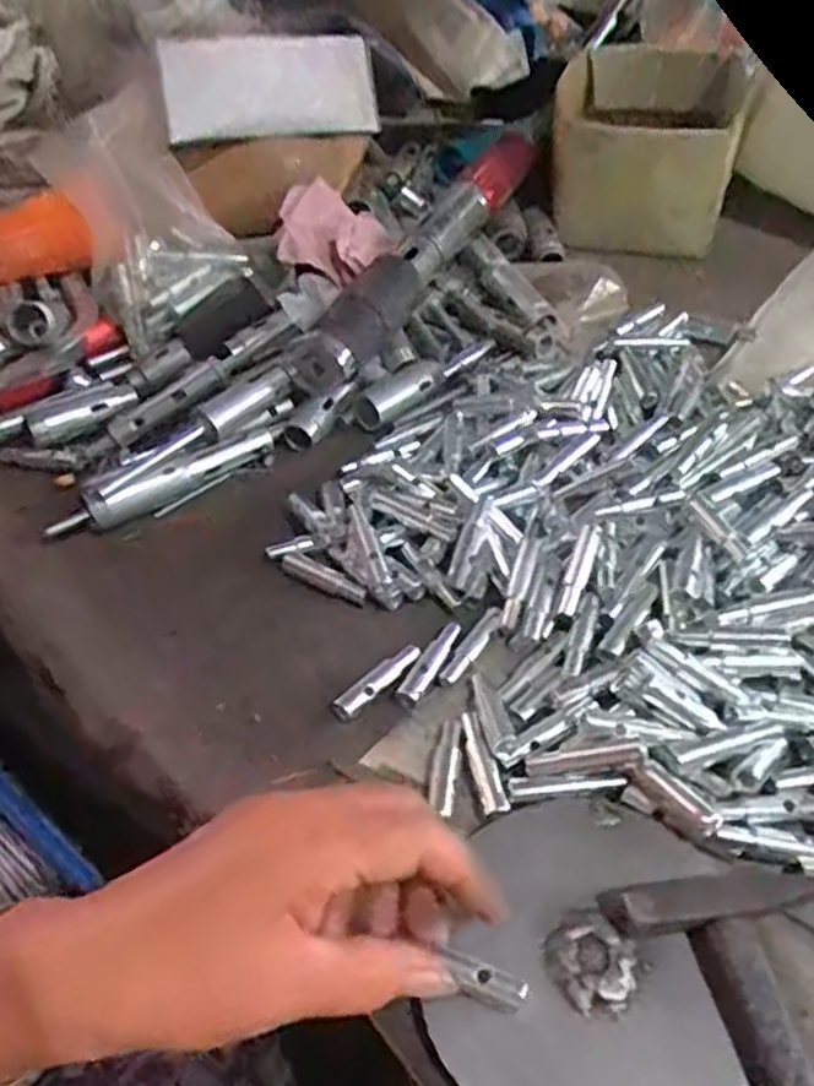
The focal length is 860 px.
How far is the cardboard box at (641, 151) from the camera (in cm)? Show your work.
Endpoints: (653, 46), (654, 257)
True size ≈ 16.7 cm
Apparent size = √((654 - 653)² + (257 - 46)²) = 211 px
Distance = focal length × true size / apparent size = 860 × 16.7 / 211 = 68.1 cm
